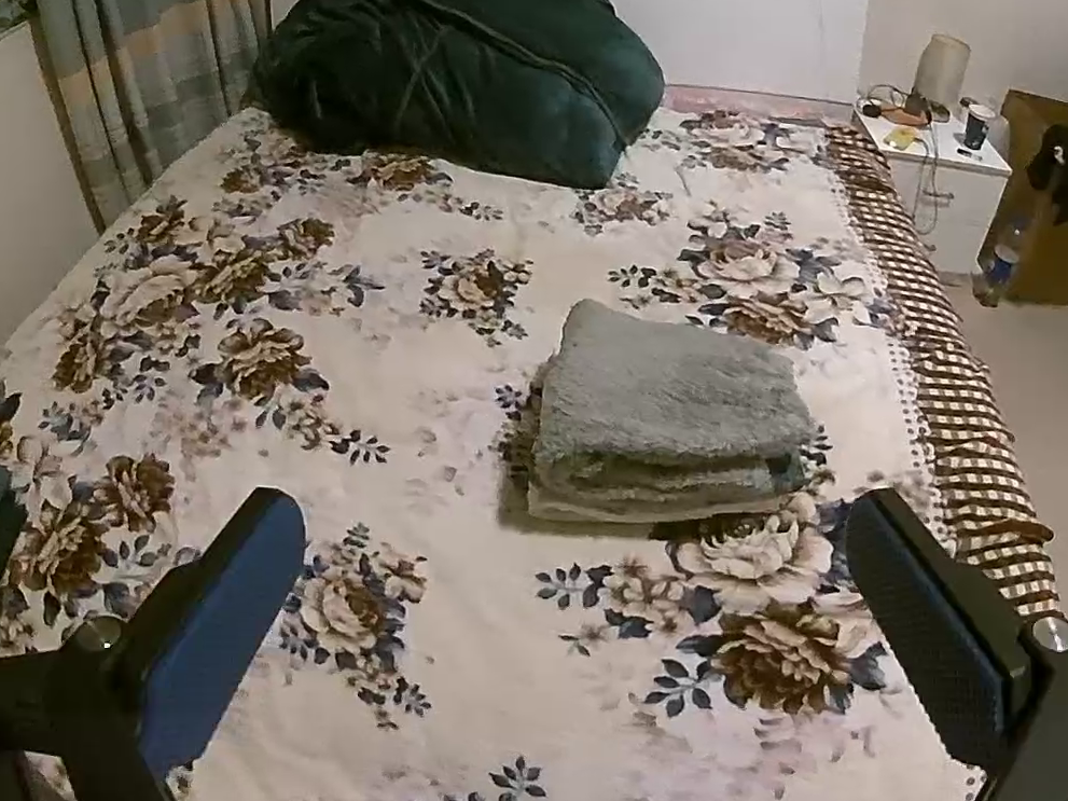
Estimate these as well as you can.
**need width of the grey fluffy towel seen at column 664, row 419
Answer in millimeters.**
about 352 mm

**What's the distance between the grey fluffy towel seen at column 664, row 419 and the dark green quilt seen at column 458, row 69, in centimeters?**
about 99.1 cm

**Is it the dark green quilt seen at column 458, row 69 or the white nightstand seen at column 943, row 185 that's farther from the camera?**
the white nightstand

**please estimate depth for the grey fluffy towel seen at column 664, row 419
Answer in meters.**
about 0.807 m

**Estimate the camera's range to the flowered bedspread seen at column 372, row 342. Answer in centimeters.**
about 101.3 cm

